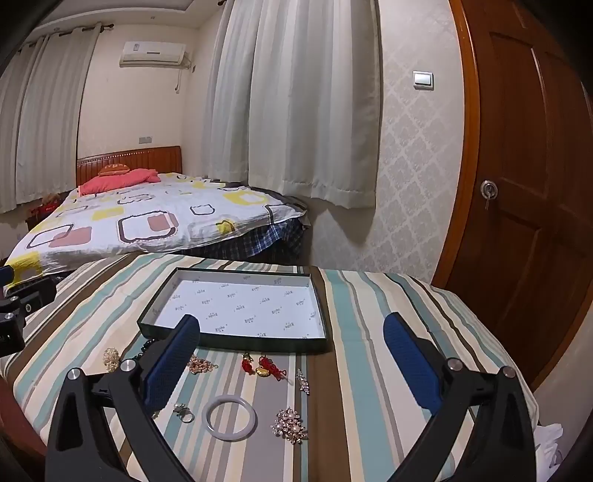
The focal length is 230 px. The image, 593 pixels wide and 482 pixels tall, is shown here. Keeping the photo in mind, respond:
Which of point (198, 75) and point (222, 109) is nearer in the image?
point (222, 109)

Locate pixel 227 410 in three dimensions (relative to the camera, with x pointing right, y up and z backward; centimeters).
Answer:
(-8.2, -20.5, -23.8)

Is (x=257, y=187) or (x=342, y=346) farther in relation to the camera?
(x=257, y=187)

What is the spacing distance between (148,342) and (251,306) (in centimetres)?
22.2

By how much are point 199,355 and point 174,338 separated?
11.24 inches

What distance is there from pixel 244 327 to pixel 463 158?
34.60 inches

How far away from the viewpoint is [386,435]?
205 mm

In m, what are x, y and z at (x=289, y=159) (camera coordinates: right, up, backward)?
(-0.002, 0.461, -1.040)

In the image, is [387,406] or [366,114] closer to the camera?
[387,406]

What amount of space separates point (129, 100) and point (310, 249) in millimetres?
2722

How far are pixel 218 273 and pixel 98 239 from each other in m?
0.55

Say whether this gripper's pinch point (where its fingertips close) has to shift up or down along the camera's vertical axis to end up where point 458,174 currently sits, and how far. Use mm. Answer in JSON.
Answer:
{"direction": "up", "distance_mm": 331}

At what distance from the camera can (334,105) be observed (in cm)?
80.7

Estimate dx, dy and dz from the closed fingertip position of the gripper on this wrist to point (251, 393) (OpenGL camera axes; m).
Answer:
(-0.054, -0.157, -0.142)

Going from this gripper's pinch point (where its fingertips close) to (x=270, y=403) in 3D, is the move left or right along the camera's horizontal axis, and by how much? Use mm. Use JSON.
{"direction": "left", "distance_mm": 28}

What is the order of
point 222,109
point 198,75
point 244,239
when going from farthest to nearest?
1. point 198,75
2. point 222,109
3. point 244,239

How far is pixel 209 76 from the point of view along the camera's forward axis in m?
1.40

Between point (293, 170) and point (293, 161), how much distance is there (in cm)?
4.3

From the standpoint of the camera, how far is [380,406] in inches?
9.88

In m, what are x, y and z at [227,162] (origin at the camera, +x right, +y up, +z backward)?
(-0.425, 0.624, -1.424)

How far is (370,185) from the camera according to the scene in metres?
0.88

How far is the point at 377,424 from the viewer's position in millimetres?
223

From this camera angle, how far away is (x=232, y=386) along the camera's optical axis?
27.6cm

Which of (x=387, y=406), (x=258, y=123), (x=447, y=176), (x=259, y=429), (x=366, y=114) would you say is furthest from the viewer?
(x=258, y=123)

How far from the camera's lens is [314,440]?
8.15 inches

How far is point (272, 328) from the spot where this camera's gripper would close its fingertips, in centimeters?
29.1

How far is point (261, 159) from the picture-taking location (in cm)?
125.9
